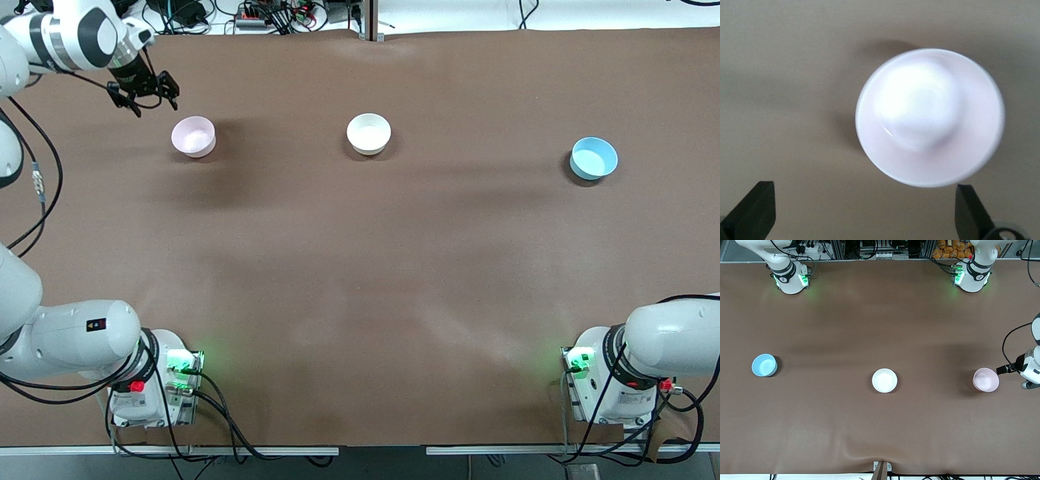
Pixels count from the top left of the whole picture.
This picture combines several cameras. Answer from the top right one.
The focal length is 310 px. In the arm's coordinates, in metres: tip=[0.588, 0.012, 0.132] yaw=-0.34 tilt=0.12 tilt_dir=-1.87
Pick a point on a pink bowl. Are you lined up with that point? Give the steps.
Pink bowl: at (930, 116)
Where the gripper would land: (872, 129)
Error right in the picture: about 0.054 m
Error up in the picture: about 0.005 m
Picture right, in the arm's axes = (cos(yaw), sin(yaw)) = (cos(-0.34), sin(-0.34)) = (0.943, -0.333)
Picture up, in the arm's axes = (-sin(yaw), cos(yaw)) = (0.333, 0.943)
Move = error right * picture right + error up * picture up = 0.054 * (0.943, -0.333) + 0.005 * (0.333, 0.943) = (0.053, -0.013) m
New position = tip + move = (0.588, 0.012) + (0.053, -0.013) = (0.641, -0.001) m
Length of the move = sqrt(0.053^2 + (-0.013)^2) = 0.055 m
Lined up (within 0.02 m)? 0.055 >= 0.02, so no
